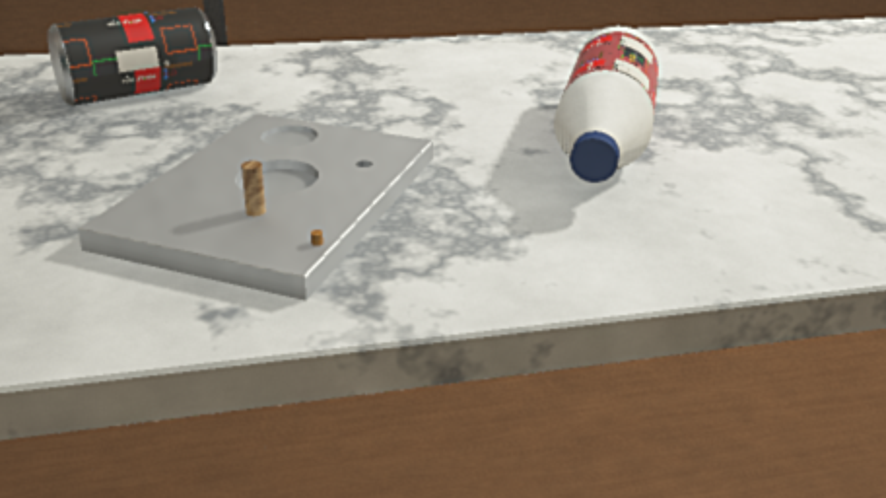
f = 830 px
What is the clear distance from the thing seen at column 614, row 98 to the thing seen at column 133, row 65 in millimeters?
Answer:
297
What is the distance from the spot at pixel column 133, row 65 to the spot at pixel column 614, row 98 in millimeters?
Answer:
383
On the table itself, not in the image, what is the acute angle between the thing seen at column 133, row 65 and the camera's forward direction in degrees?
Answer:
57
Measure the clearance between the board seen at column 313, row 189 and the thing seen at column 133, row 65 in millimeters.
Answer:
101
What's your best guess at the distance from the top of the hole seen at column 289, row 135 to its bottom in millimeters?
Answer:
4
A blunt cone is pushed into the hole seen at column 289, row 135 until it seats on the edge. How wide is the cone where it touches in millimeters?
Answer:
40
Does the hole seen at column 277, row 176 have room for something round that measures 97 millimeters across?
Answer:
No.
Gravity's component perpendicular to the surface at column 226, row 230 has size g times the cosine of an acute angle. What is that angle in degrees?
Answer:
0
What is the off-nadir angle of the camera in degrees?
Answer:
60
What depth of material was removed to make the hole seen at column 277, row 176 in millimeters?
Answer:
7
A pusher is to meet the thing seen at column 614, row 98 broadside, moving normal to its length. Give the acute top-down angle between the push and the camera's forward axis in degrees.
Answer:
75
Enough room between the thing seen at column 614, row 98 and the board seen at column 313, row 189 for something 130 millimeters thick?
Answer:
No.
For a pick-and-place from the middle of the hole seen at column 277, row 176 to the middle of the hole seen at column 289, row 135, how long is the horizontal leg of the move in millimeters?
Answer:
67
